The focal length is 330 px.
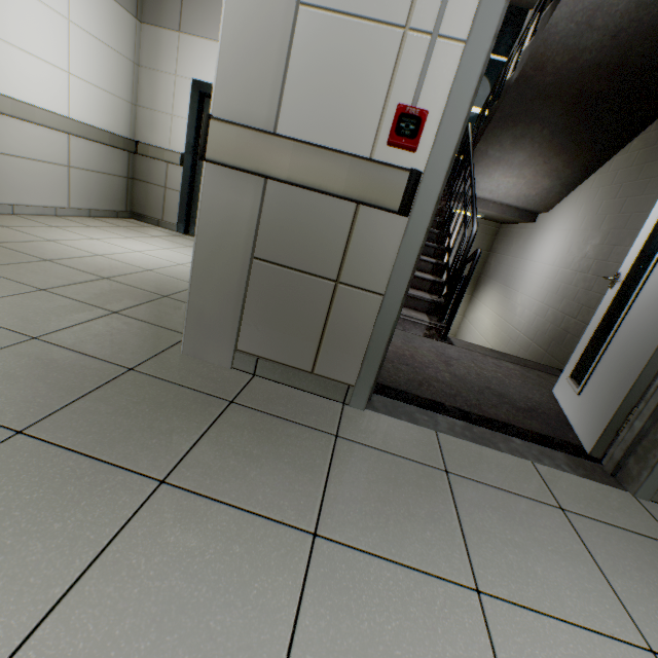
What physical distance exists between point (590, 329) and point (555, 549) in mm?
1923

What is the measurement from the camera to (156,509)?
3.09ft

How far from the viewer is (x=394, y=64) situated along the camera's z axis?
4.22 feet

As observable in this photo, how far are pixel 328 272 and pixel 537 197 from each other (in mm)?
4818

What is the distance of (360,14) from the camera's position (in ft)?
4.12

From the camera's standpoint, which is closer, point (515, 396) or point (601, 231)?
point (515, 396)

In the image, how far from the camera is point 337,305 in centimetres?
160

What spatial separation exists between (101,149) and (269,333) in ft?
15.1

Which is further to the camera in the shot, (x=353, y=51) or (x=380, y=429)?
(x=380, y=429)

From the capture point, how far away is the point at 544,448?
1.84m

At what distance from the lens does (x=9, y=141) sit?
3398 mm

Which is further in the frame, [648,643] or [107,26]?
[107,26]

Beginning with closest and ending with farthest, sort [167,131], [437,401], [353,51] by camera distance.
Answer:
[353,51] → [437,401] → [167,131]

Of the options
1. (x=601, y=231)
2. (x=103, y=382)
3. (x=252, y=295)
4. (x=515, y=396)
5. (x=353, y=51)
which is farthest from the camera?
(x=601, y=231)

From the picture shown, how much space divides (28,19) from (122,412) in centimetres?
449

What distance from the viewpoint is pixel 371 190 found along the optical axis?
138 centimetres

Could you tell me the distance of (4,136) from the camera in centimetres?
334

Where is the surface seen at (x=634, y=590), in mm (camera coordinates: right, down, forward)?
(1030, 881, 1107)

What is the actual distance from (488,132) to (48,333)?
485 cm

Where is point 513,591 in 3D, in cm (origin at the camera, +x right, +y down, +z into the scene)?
(56, 79, 99)

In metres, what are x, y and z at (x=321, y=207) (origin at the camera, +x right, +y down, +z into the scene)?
(-0.03, -0.55, 1.48)

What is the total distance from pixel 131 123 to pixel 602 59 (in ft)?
18.7

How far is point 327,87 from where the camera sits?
1.34 metres
